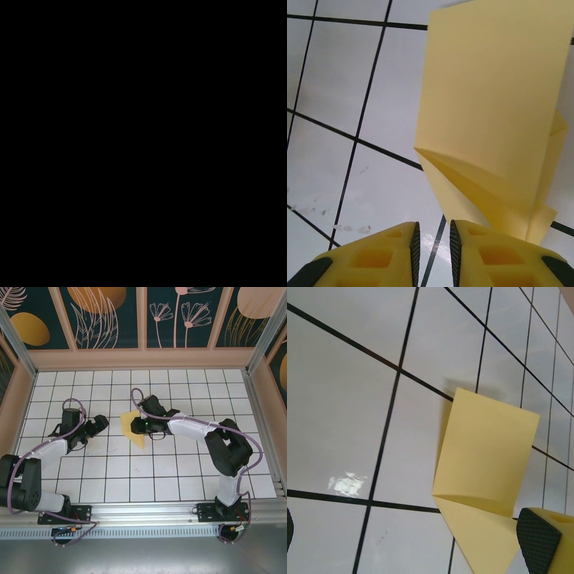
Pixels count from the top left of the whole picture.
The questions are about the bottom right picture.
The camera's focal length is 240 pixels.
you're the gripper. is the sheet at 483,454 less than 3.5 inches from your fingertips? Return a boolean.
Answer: False
